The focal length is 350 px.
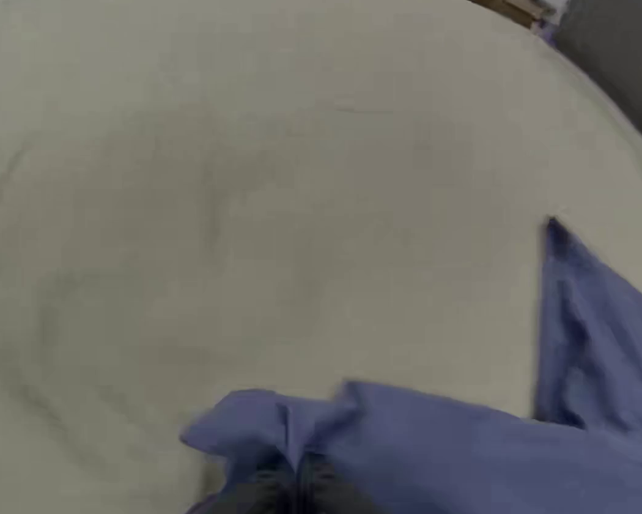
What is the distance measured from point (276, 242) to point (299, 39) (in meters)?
0.26

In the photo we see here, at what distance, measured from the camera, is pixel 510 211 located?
0.798 ft

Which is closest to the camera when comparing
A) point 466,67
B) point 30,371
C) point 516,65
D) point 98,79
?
point 30,371

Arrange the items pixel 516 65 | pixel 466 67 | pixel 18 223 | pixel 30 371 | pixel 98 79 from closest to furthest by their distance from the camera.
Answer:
pixel 30 371 < pixel 18 223 < pixel 98 79 < pixel 466 67 < pixel 516 65

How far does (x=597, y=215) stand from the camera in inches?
11.79

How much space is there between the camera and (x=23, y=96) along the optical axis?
195mm

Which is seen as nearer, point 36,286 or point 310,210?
point 36,286

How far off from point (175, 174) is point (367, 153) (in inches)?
4.86

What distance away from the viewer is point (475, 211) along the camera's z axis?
229 mm

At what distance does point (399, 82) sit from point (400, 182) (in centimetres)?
15.0

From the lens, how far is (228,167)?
19.2 centimetres

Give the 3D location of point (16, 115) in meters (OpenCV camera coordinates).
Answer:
(-0.223, -0.118, 0.182)

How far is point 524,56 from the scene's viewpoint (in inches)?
23.16

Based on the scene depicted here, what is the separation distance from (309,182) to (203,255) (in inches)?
3.03

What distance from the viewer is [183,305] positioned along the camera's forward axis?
0.14 meters

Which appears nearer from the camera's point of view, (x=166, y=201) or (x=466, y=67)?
(x=166, y=201)

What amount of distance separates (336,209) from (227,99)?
11.8 cm

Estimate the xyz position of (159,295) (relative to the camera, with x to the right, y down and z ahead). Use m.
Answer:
(-0.072, 0.016, 0.143)

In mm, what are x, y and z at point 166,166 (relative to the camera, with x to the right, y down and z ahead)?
(-86, -53, 182)

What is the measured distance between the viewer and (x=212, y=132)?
0.673 feet

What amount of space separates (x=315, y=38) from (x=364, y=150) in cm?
18.4

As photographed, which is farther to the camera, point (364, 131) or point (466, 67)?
point (466, 67)

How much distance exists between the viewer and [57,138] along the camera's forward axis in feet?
0.58
